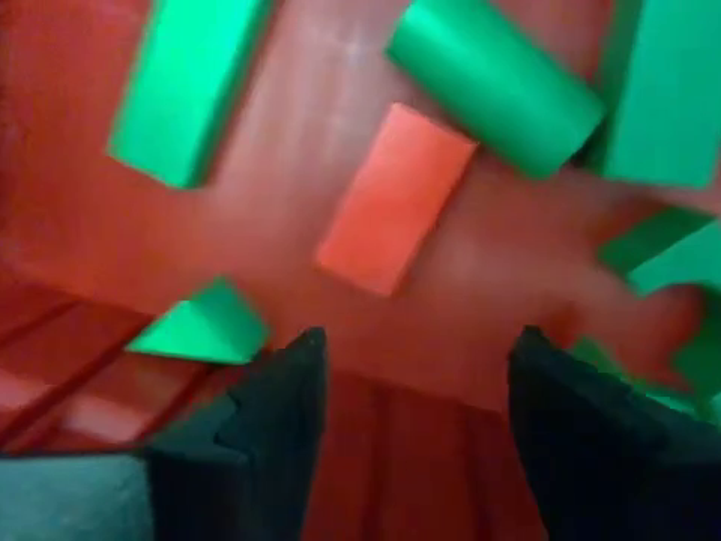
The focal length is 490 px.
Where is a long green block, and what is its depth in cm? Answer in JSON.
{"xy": [193, 59], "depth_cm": 15.9}
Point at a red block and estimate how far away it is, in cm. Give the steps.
Pixel: (413, 167)
Opposite edges: (352, 282), (435, 123)
Size in the image = √((435 − 352)² + (282 − 123)²) = 179 px
Physical size ≈ 5.9 cm
Distance = focal length × physical size / size in the image = 490 × 5.9 / 179 = 16.2 cm
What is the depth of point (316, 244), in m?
0.188
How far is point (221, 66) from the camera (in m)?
0.159
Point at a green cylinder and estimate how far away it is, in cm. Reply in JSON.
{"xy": [526, 107], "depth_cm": 14.2}
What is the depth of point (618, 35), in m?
0.149
